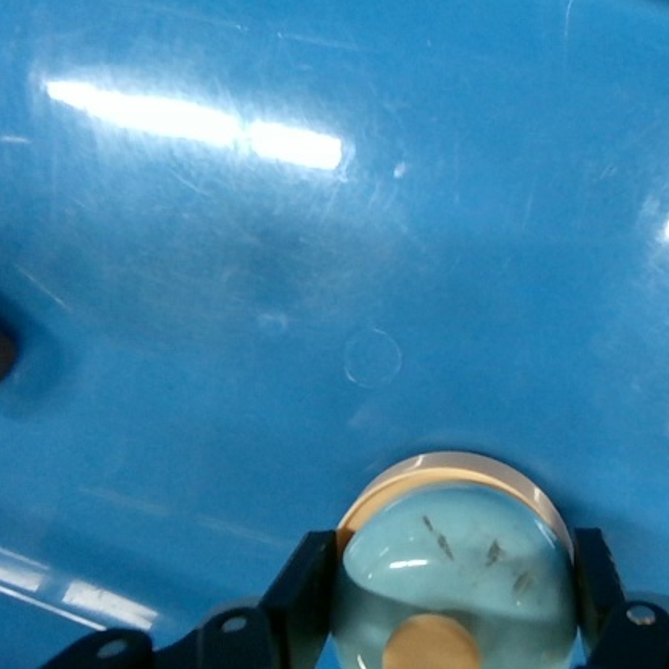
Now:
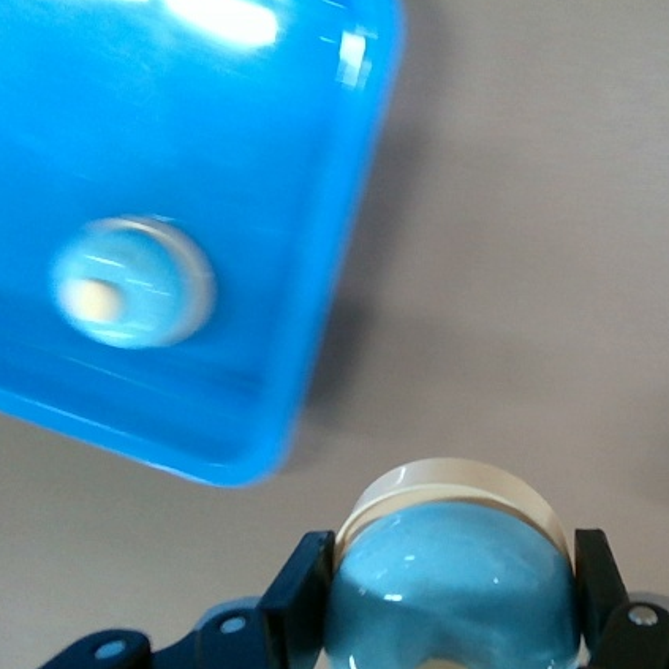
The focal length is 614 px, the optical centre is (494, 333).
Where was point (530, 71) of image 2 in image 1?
out of view
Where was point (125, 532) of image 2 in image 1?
out of view
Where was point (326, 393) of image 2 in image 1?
out of view
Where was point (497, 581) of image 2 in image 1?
moved
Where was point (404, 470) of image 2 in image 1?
moved
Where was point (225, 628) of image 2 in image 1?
on the gripper
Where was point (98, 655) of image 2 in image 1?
on the gripper
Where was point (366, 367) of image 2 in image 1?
out of view
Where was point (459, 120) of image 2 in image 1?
out of view
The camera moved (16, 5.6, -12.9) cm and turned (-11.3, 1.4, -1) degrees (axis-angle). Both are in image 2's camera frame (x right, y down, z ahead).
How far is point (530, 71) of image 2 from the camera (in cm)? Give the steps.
Same point in image 1: out of view, so can't triangulate
Depth by eye ≈ 26.9 cm
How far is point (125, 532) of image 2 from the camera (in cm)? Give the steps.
Same point in image 1: out of view, so can't triangulate
Depth by eye ≈ 36.2 cm
